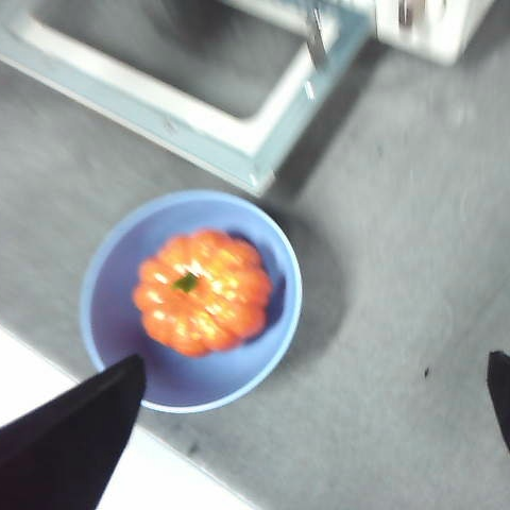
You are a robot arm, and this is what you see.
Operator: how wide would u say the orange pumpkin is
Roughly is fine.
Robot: 3 inches, roughly.
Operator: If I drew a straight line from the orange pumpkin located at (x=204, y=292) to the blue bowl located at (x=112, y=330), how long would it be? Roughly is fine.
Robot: Just about 3 inches.
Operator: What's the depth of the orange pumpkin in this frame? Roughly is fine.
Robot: 11 inches from the camera.
